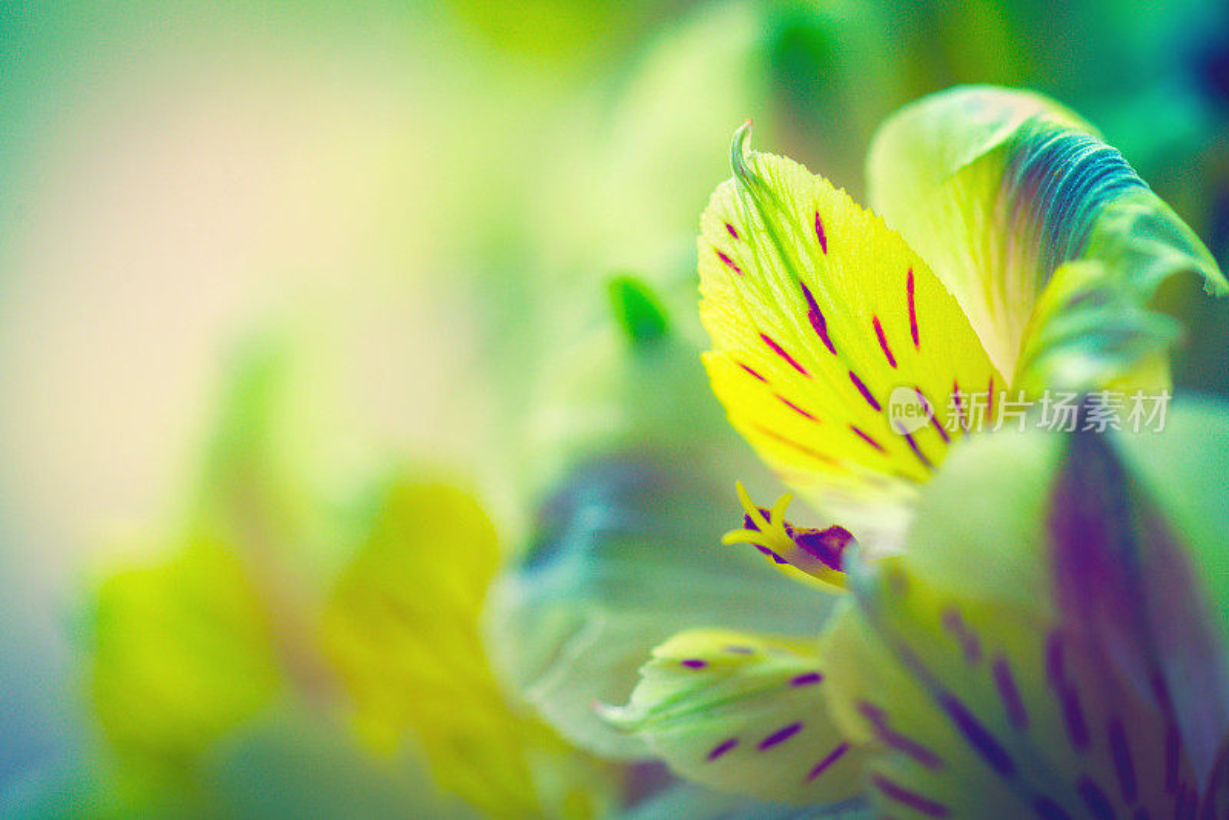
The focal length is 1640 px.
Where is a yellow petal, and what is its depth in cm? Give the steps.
Position in the image: (831, 335)
Edge pixels: (736, 138), (920, 479)
Apparent span = √((920 − 736)² + (479 − 138)²) = 387 px
Real span ≈ 3.6 cm
Depth = focal length × real span ÷ apparent span = 1640 × 3.6 ÷ 387 = 15.3 cm
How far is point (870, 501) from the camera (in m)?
0.165
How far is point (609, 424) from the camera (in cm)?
20.0
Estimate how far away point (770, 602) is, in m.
0.180
